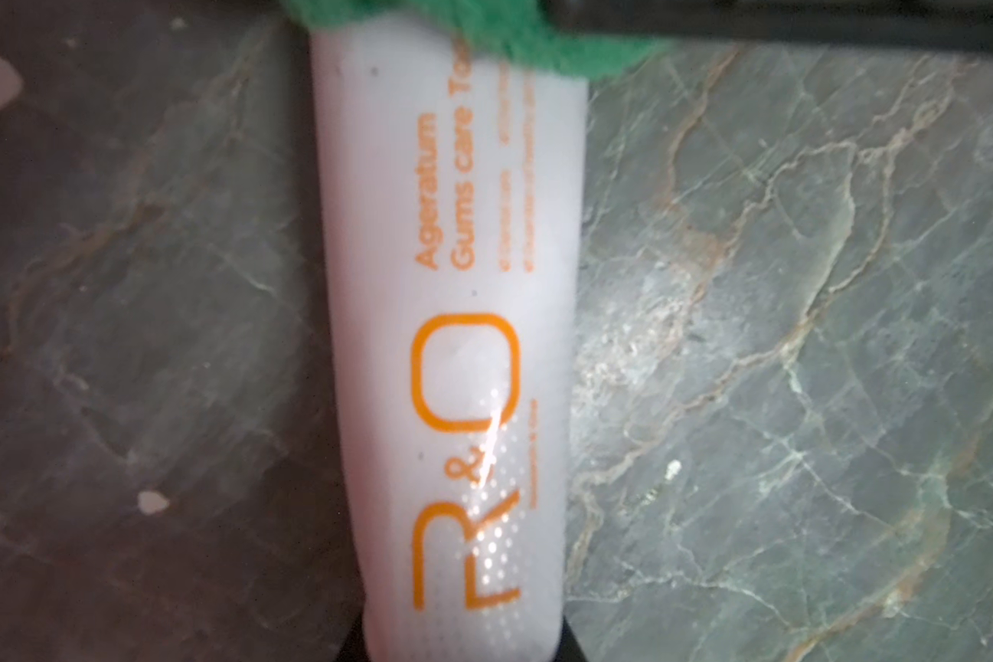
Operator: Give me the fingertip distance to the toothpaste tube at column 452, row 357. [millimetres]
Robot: about 57 millimetres
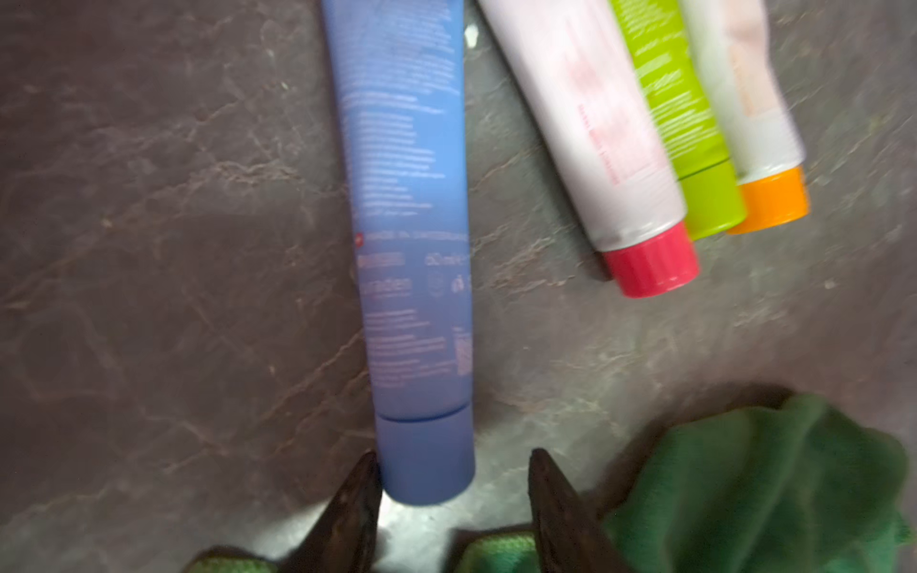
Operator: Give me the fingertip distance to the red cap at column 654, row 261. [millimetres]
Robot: about 90 millimetres
